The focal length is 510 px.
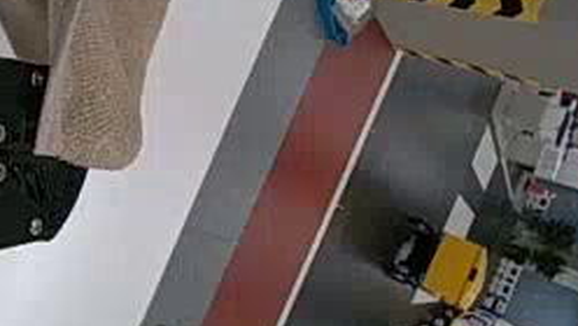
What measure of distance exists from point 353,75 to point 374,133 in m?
0.678

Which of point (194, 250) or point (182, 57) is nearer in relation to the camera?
point (182, 57)

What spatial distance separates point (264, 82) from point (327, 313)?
224.7 centimetres

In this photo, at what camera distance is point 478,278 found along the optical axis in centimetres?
465.7

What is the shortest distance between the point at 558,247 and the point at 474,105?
9173 mm

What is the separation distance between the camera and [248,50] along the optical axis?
1.816 ft

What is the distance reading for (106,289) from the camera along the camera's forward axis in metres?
0.496

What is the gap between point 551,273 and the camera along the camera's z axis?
42.059 ft

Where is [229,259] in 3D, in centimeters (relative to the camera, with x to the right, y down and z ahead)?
(-27.3, 43.8, 229.6)

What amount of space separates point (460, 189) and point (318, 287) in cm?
352.2

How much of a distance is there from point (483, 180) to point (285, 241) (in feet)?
18.329

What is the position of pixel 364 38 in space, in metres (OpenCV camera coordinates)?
(0.392, -0.656, 2.671)

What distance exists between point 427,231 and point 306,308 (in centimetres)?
178.5

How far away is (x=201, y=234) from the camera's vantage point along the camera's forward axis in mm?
2043

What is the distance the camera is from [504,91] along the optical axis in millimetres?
6424

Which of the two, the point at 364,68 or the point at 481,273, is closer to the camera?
the point at 364,68

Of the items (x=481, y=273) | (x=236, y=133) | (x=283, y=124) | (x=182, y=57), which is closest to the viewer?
(x=182, y=57)

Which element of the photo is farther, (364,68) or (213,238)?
(364,68)

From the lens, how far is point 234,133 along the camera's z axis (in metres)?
1.987

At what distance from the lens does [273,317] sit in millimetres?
2963

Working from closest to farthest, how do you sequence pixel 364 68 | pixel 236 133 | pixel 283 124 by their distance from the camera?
pixel 236 133, pixel 283 124, pixel 364 68

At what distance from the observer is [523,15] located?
2.027 meters

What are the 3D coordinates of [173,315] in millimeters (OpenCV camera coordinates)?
(-478, 629, 2073)
